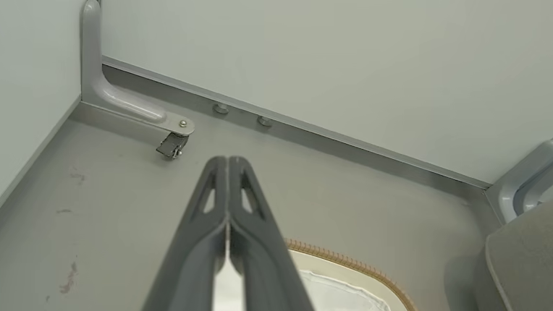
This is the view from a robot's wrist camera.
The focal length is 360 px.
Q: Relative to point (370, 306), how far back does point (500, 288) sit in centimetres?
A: approx. 11.8 cm
